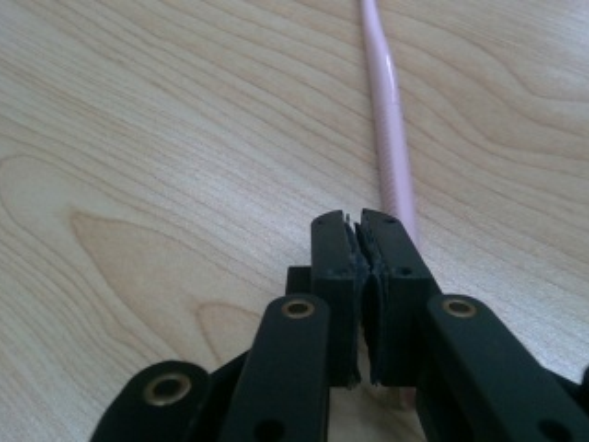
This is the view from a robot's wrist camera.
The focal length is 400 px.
Question: What distance separates the point at 216,161 from the toothbrush located at 392,146? Reply in plain English.
Answer: Estimated: 5.9 cm.

Question: i need the depth for the point at 240,67
Reply in plain English.
Answer: Roughly 15.6 cm.

Question: Depth estimate for the toothbrush located at 392,146, please. Reply in plain English.
Answer: I'd estimate 12.7 cm.

